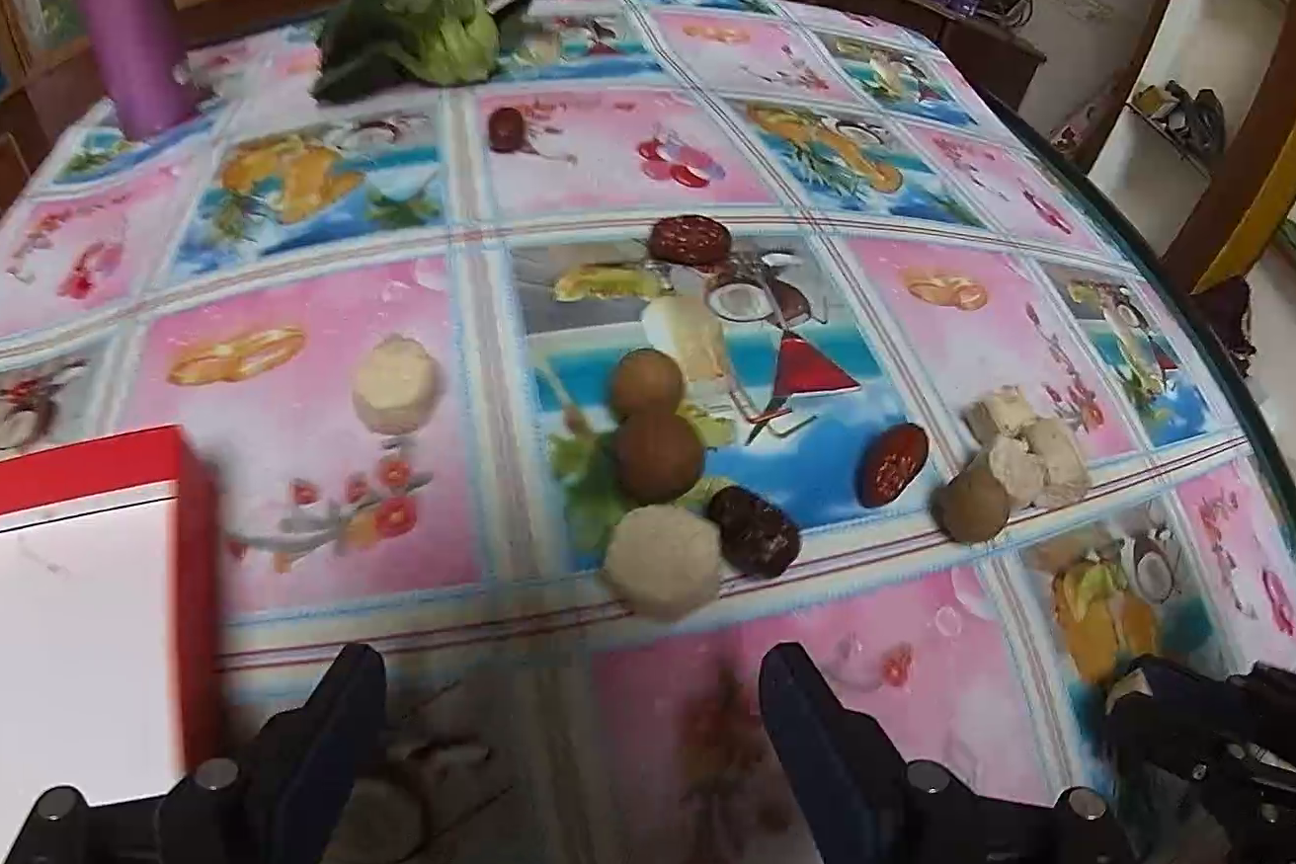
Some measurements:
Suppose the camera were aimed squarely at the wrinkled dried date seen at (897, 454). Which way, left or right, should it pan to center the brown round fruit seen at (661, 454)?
left
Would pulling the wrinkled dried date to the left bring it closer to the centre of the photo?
yes
